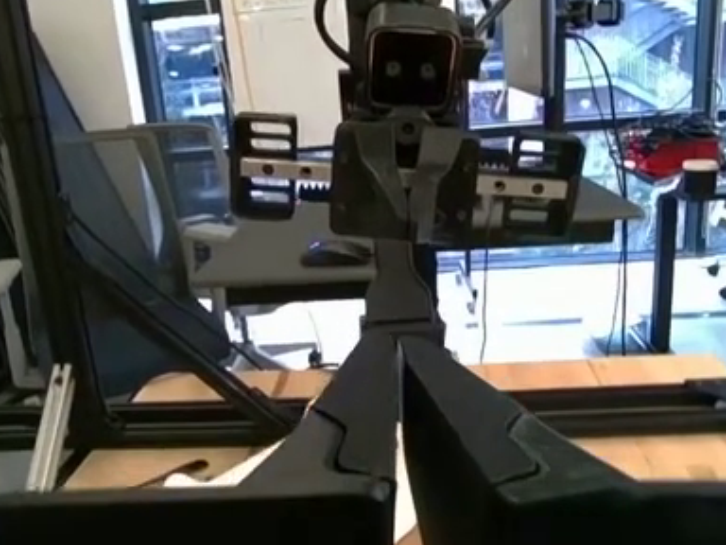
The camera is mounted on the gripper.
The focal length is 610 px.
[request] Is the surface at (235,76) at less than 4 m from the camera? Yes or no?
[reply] yes
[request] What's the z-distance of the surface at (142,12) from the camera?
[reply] about 3.33 m
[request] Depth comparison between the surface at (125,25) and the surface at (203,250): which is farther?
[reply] the surface at (125,25)
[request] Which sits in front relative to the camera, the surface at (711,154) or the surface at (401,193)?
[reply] the surface at (401,193)
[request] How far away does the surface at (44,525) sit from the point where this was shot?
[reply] about 0.03 m
